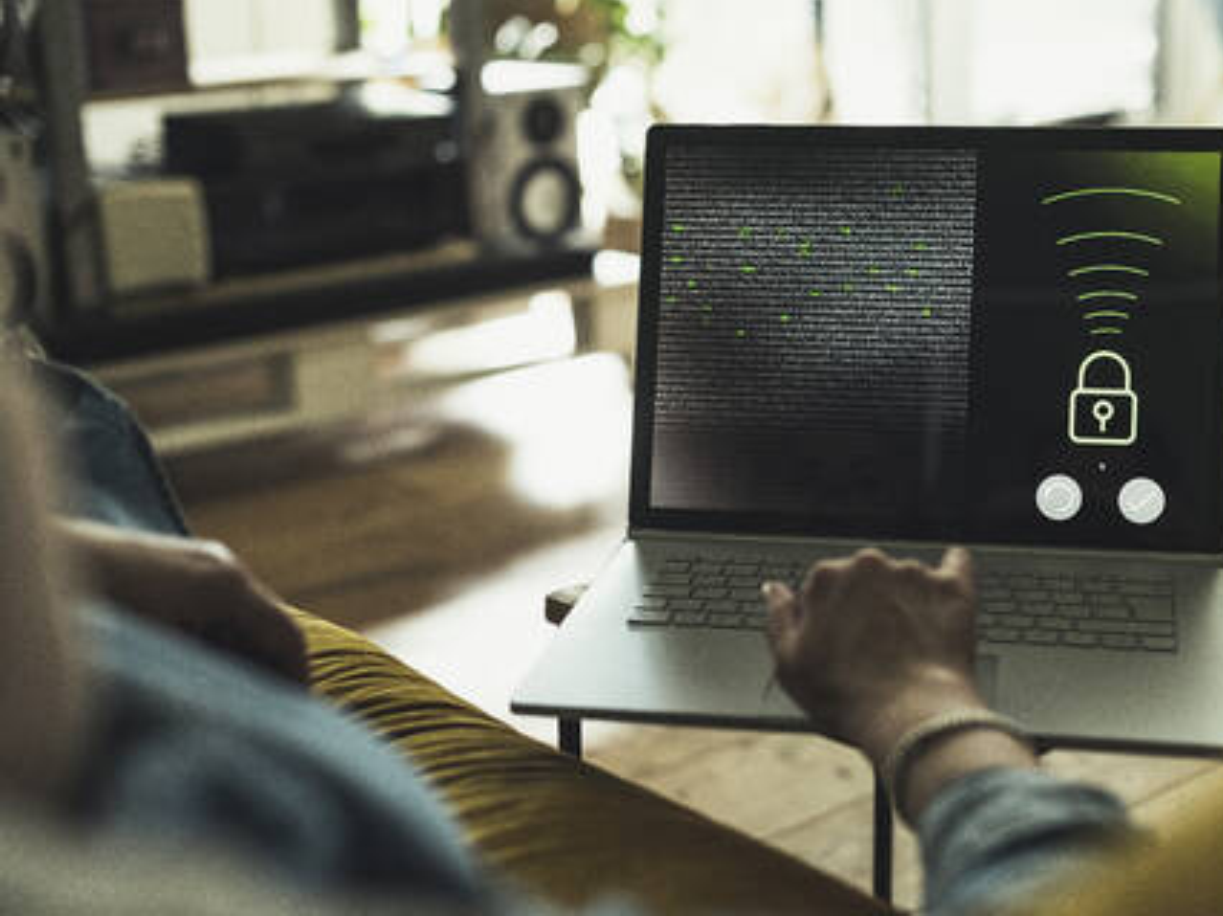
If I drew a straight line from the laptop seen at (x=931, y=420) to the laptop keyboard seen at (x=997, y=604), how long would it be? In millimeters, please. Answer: 131 millimeters.
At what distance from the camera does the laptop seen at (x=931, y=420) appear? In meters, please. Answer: 1.584 meters.
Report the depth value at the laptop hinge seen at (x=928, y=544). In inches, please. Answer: 62.5 inches.
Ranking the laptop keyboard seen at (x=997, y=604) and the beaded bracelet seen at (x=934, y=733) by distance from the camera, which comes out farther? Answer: The laptop keyboard.
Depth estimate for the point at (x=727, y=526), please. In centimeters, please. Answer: 160.4 centimeters.
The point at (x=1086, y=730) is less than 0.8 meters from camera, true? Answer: No.
